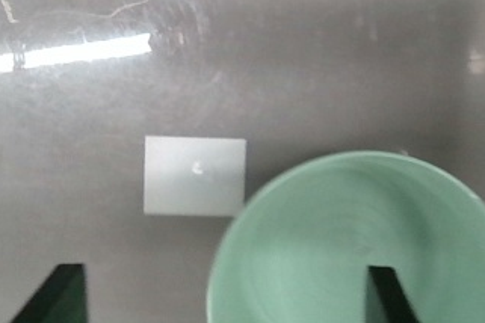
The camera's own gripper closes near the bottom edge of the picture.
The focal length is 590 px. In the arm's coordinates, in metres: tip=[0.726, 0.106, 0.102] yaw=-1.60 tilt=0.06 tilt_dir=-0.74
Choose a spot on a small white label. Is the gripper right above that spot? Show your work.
Small white label: at (191, 175)
Spot straight below the gripper: (229, 234)
Offset right in the picture ≈ -0.017 m
Offset up in the picture ≈ 0.021 m
Picture right, in the arm's axes = (cos(yaw), sin(yaw)) = (cos(-1.60), sin(-1.60)) = (-0.029, -1.000)
Picture up, in the arm's axes = (-sin(yaw), cos(yaw)) = (1.000, -0.029)
Move = offset right * picture right + offset up * picture up = -0.017 * (-0.029, -1.000) + 0.021 * (1.000, -0.029) = (0.021, 0.016) m
Target = tip + move = (0.726, 0.106) + (0.021, 0.016) = (0.747, 0.122) m
Distance to move = sqrt(0.021^2 + 0.016^2) = 0.026 m
Lined up (within 0.02 m)? 0.026 >= 0.02, so no
